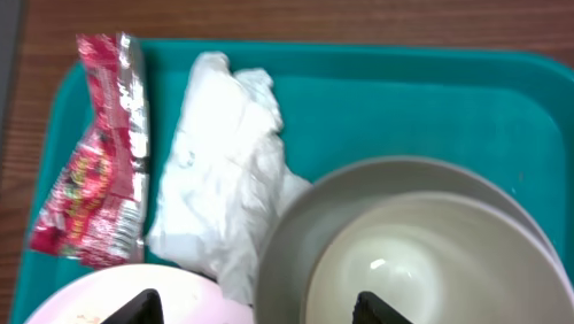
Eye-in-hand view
Any idea how far the surface at x=394, y=154 is from the surface at x=487, y=161 (inches)? Tell me briefly.
That's roughly 1.8 inches.
How much is the distance from the surface at x=409, y=84 to the surface at x=251, y=269 (inches)? Tell me briefly.
~5.1 inches
What depth does the camera see the surface at x=251, y=269 at (inches)? Tell me briefly.
Roughly 6.6 inches from the viewpoint.
In the actual world, the surface at x=489, y=203 is how far from the surface at x=288, y=132 (inches)? Tell me briefly.
It's about 4.1 inches.
Where along the depth axis is the surface at x=487, y=161, counting from the camera (inches)? Tell me briefly.
Its depth is about 7.8 inches.
What depth would a depth sensor at the camera report for the surface at x=394, y=154 (inches)? Tell me briefly.
The surface at x=394, y=154 sits about 8.1 inches away.
Please determine whether the surface at x=409, y=84 is closer to the camera than the surface at x=489, y=203.
no
Is the surface at x=485, y=132 out past 3.3 inches from the camera?
yes
